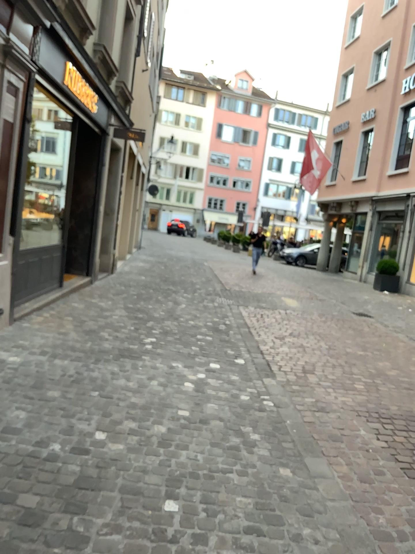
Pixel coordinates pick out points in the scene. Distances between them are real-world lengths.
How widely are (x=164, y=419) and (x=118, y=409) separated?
330 millimetres

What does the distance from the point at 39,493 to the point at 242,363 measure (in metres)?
2.96

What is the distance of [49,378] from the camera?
3539mm

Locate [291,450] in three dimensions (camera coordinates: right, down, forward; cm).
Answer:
(55, 116, 301)

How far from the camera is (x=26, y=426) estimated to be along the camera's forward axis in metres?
2.74

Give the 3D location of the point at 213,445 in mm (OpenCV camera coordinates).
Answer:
(45, 1089, 2898)

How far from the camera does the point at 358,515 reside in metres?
2.39

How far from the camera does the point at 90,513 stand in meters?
2.06

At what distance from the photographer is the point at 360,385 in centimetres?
458

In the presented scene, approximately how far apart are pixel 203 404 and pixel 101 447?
1.08m

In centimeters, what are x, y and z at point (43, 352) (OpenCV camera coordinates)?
(-145, 72, 412)

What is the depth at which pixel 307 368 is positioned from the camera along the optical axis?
4.93m

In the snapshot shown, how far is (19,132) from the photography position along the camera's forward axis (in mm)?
4539

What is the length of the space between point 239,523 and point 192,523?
228mm

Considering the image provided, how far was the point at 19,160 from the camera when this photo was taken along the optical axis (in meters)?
4.62

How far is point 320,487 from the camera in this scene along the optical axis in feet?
8.55
